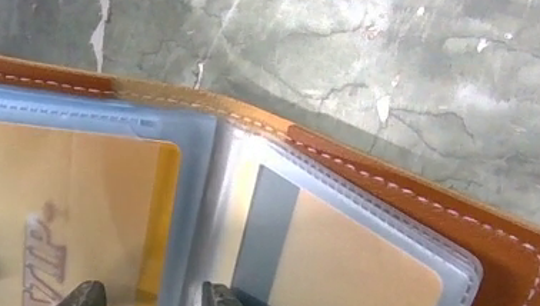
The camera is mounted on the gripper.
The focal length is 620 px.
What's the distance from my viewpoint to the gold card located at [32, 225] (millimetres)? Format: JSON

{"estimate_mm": 135}

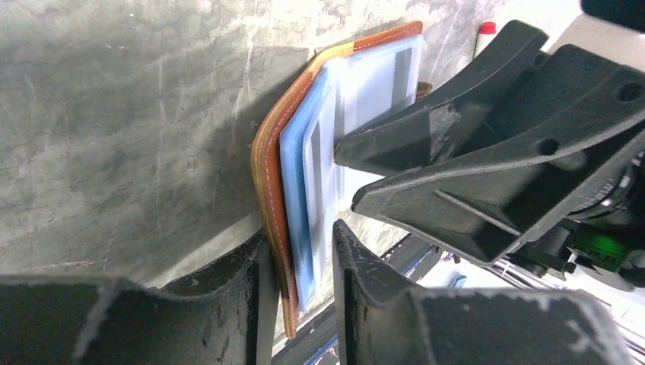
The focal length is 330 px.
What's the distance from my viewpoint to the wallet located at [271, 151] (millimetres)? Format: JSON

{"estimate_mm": 111}

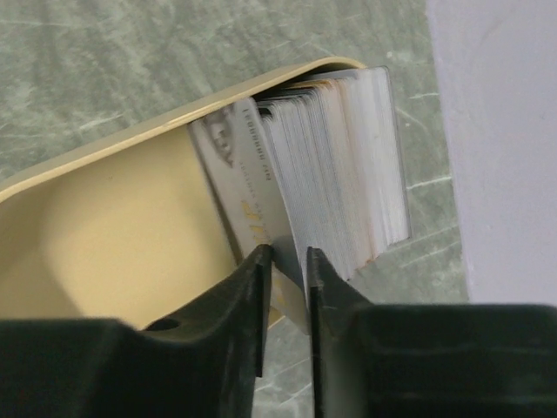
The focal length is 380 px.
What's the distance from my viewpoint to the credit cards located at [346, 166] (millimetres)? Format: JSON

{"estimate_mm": 153}

